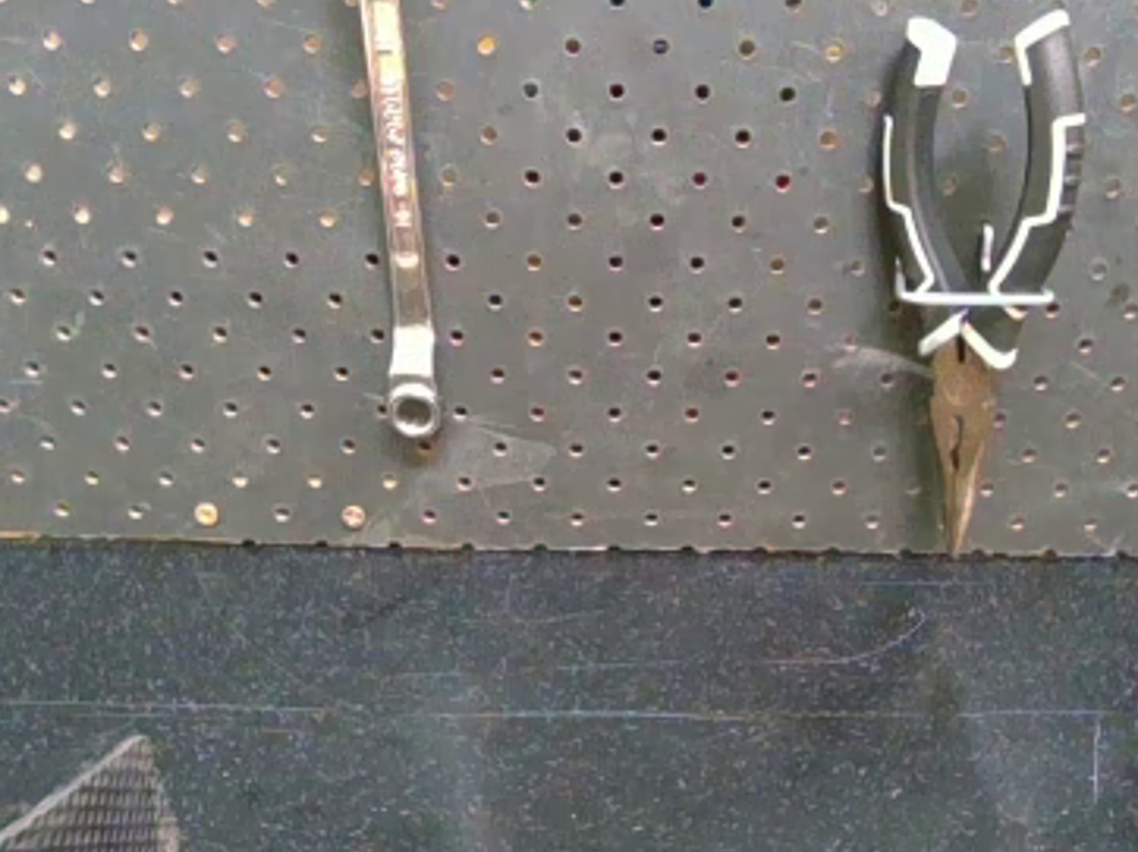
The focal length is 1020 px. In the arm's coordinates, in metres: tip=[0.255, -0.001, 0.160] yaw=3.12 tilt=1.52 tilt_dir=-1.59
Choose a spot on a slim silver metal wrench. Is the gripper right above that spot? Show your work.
Slim silver metal wrench: at (394, 130)
Where the gripper would land: below the image
Gap right in the image ≈ -0.088 m
Gap up in the image ≈ 0.237 m
Image right, in the arm's axes = (cos(yaw), sin(yaw)) = (cos(3.12), sin(3.12)) = (-1.000, 0.022)
Image up, in the arm's axes = (-sin(yaw), cos(yaw)) = (-0.022, -1.000)
Move = gap right × image right + gap up × image up = -0.088 × (-1.000, 0.022) + 0.237 × (-0.022, -1.000) = (0.083, -0.239) m
Target = tip + move = (0.255, -0.001) + (0.083, -0.239) = (0.338, -0.240) m
Length of the move = √(0.083² + (-0.239)²) = 0.253 m
Lined up (within 0.02 m)? 0.253 ≥ 0.02, so no
